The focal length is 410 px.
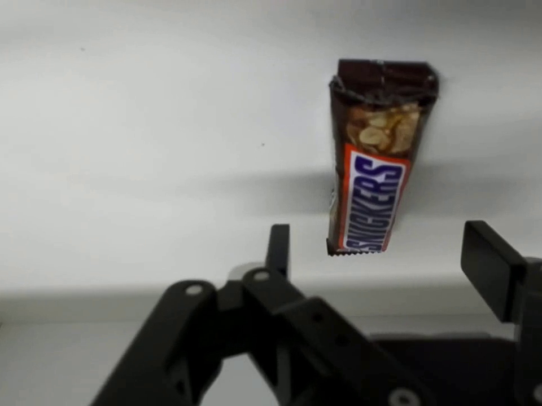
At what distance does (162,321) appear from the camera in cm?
10.2

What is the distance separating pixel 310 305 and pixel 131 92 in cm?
10.5

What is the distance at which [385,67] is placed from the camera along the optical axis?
131 millimetres

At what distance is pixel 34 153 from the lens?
189mm

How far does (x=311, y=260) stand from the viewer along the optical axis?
0.880ft

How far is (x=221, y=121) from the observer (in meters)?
0.16

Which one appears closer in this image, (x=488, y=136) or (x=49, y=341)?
(x=488, y=136)

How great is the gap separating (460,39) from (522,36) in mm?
19

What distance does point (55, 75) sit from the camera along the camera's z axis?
149 millimetres

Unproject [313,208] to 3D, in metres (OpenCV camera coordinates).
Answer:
(0.022, 0.003, 0.214)

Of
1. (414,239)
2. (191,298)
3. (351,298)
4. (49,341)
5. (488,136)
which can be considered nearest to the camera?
(191,298)

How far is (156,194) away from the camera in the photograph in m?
0.21

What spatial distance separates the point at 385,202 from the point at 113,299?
0.27m

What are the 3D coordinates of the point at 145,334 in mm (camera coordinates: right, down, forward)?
(-29, 30, 98)

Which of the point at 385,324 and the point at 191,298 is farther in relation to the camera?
the point at 385,324

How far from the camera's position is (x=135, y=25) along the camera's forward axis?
0.13 m

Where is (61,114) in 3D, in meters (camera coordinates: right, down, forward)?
(-0.081, -0.035, 0.166)

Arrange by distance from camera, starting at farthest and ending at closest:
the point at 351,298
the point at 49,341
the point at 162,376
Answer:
the point at 49,341 > the point at 351,298 > the point at 162,376

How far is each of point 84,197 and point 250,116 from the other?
0.360ft

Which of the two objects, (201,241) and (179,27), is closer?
(179,27)

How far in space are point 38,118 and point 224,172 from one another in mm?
76

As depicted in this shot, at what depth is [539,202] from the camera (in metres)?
0.20

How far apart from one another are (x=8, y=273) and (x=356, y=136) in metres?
0.29
